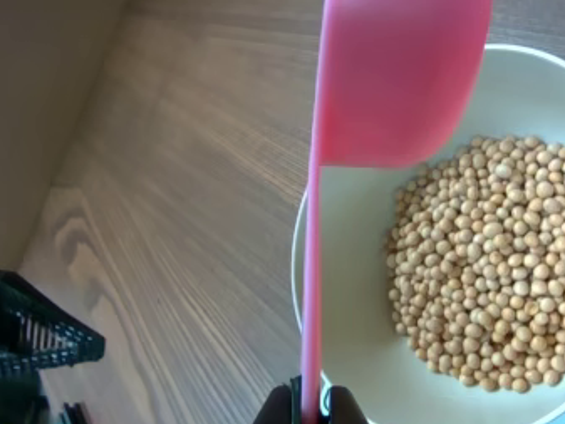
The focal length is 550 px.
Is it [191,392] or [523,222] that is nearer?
[523,222]

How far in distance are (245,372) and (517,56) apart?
1.081 ft

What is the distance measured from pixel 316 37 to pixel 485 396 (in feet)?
1.151

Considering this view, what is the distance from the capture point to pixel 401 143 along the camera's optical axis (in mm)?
114

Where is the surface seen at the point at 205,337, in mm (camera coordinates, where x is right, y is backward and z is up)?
(-70, -503, -115)

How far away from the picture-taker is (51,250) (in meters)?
0.862

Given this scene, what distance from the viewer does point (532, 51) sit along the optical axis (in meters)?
0.207

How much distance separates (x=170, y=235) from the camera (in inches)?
23.46

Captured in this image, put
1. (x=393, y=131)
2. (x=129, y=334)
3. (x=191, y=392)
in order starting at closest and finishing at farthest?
(x=393, y=131) → (x=191, y=392) → (x=129, y=334)

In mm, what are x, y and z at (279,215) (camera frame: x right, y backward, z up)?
(-2, -466, -3)

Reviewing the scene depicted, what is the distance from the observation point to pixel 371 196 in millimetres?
303

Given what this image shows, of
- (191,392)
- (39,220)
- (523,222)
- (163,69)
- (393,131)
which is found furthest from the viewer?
(39,220)

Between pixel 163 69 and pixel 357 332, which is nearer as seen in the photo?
pixel 357 332

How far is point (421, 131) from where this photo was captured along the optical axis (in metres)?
0.113

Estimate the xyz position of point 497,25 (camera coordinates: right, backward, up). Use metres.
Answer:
(0.141, -0.347, 0.122)

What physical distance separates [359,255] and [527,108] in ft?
0.379

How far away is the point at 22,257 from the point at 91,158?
10.09 inches

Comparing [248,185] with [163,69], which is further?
[163,69]

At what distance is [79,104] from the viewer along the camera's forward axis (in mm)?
911

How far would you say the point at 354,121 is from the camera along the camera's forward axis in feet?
0.355

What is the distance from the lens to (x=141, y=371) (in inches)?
22.51

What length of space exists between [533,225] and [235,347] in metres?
0.293

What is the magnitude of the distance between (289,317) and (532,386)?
21.9 cm
